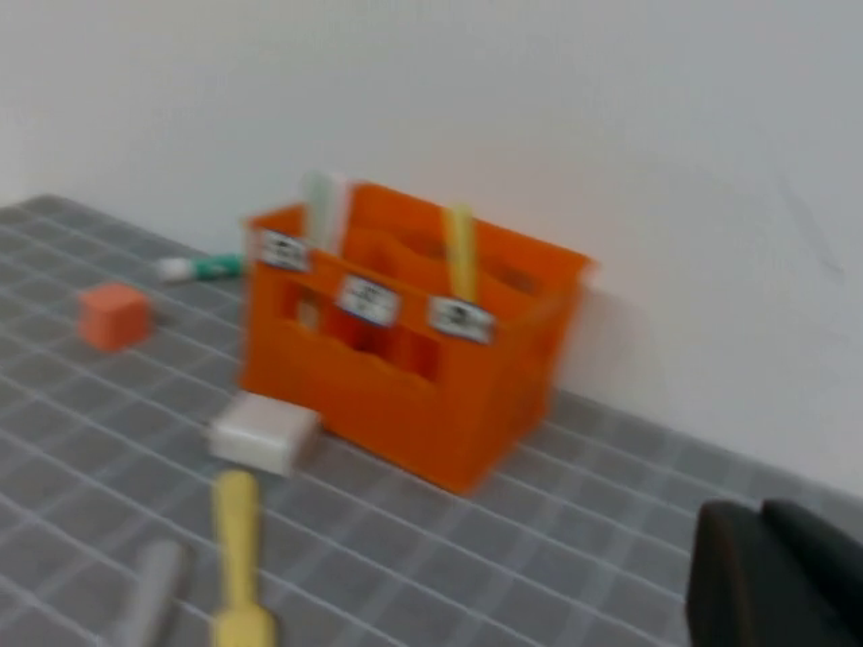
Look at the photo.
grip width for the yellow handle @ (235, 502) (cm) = 2.0
